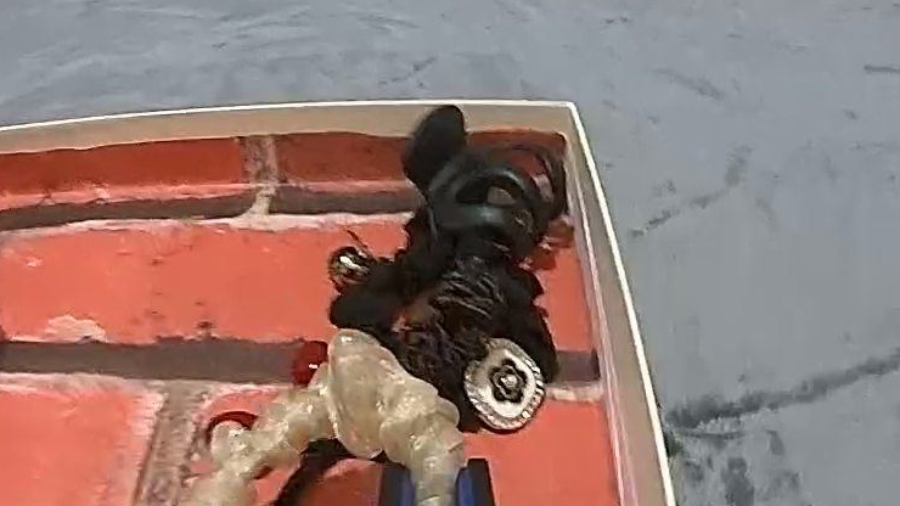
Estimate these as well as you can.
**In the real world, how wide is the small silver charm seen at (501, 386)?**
21 millimeters.

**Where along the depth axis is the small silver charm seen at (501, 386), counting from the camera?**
195 millimeters.

